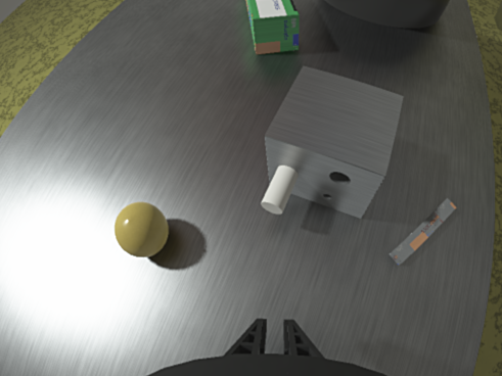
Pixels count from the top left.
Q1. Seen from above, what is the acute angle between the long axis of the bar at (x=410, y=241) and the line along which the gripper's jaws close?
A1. 38 deg

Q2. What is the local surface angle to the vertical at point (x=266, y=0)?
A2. 90 deg

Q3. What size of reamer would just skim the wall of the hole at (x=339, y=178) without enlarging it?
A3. 0.014 m

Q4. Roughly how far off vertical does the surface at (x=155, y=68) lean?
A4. 90 deg

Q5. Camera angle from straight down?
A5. 28 deg

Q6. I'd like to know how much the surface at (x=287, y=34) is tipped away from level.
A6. 90 deg

